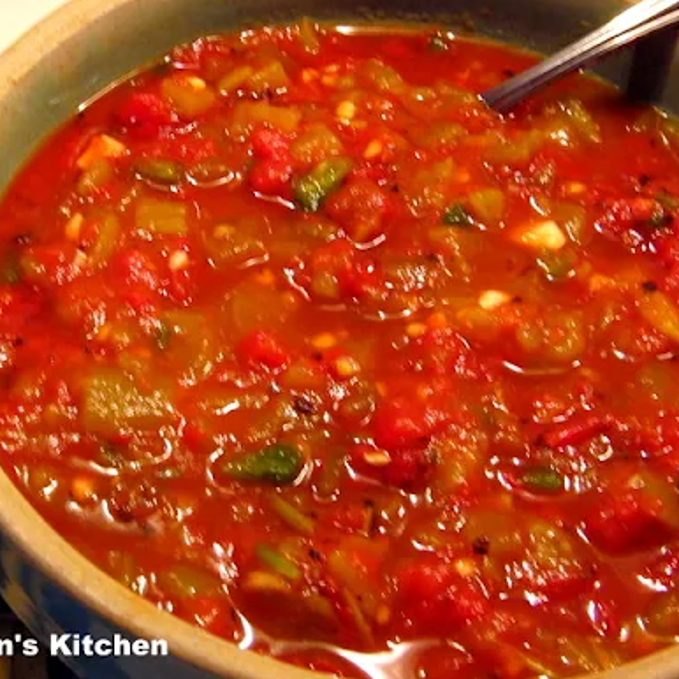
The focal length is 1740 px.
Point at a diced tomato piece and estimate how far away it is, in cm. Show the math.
Pixel: (438, 597)
Endpoints: (396, 584), (486, 611)
Apparent span = √((486 - 396)² + (611 - 584)²) = 94 px
True span ≈ 1.6 cm
Distance from the camera = focal length · true span / apparent span = 1740 · 1.6 / 94 = 29.6 cm
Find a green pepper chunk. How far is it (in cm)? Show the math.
Pixel: (268, 465)
Endpoints: (224, 470), (301, 461)
Apparent span = √((301 - 224)² + (470 - 461)²) = 78 px
True span ≈ 1.4 cm
Distance from the camera = focal length · true span / apparent span = 1740 · 1.4 / 78 = 31.2 cm
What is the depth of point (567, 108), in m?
0.372
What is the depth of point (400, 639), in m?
0.298
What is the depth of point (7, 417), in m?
0.322
